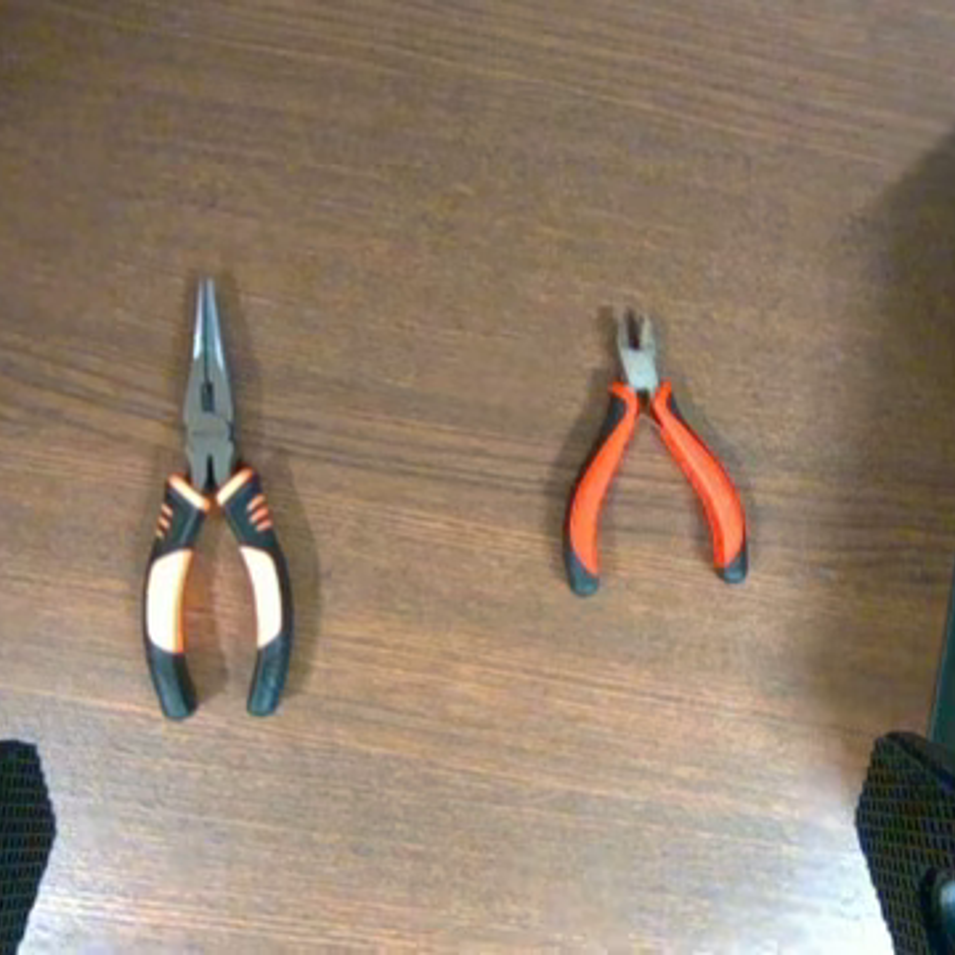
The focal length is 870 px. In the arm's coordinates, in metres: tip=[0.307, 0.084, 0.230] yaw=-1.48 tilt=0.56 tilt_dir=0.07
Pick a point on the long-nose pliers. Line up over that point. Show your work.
Long-nose pliers: pixel (221, 481)
Where the gripper would land: (446, 628)
Gap right in the image ≈ -0.085 m
Gap up in the image ≈ 0.055 m
Image right, in the arm's axes = (cos(yaw), sin(yaw)) = (cos(-1.48), sin(-1.48)) = (0.091, -0.996)
Image up, in the arm's axes = (-sin(yaw), cos(yaw)) = (0.996, 0.091)
Move = gap right · image right + gap up · image up = -0.085 · (0.091, -0.996) + 0.055 · (0.996, 0.091) = (0.047, 0.090) m
Goal = tip + move = (0.307, 0.084) + (0.047, 0.090) = (0.354, 0.174) m
Distance to move = √(0.047² + 0.090²) = 0.102 m
Lined up before the move (within 0.02 m)? 0.102 ≥ 0.02, so no
